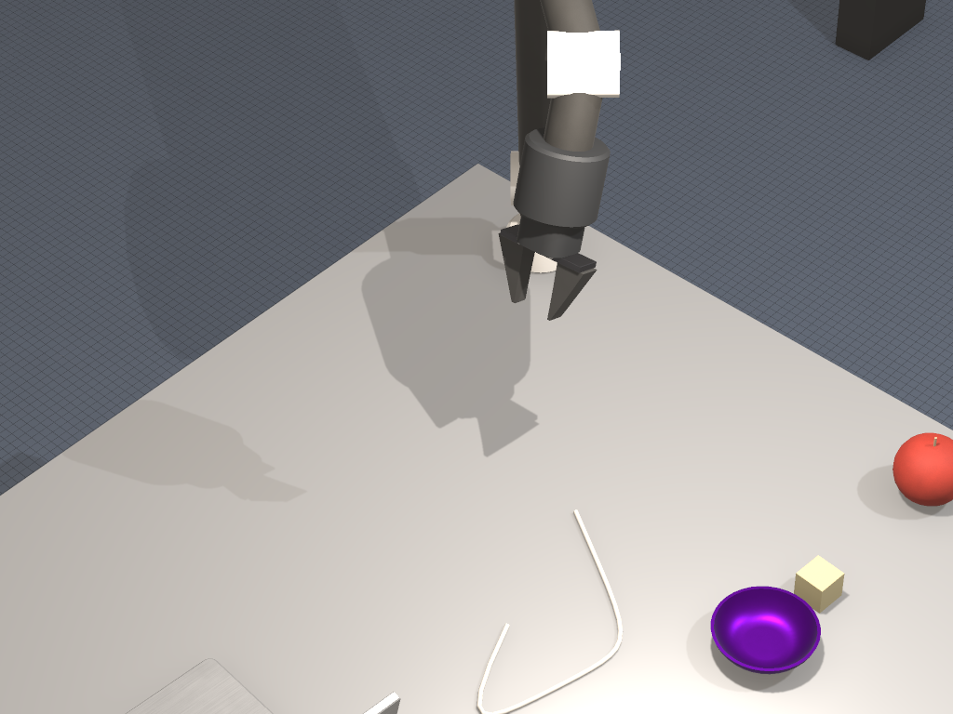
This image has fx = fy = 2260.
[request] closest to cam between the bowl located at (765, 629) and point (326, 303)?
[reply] the bowl located at (765, 629)
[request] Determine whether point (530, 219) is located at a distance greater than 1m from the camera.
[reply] yes
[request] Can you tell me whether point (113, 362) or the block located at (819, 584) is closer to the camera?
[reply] the block located at (819, 584)
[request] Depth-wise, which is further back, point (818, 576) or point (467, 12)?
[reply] point (467, 12)
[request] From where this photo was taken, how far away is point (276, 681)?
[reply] 1.99m
